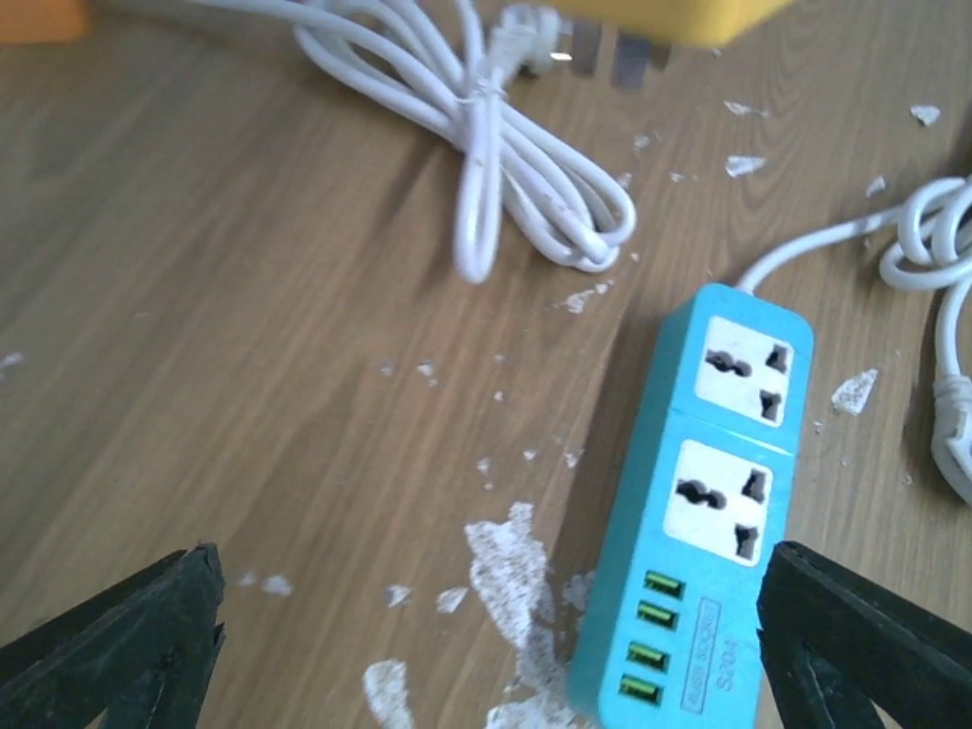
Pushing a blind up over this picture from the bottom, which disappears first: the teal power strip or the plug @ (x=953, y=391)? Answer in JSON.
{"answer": "the teal power strip"}
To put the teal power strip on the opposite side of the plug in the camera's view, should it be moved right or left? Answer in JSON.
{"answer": "right"}
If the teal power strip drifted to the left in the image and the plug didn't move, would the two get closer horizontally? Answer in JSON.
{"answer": "no"}
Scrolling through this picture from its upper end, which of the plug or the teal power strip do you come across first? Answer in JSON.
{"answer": "the plug"}
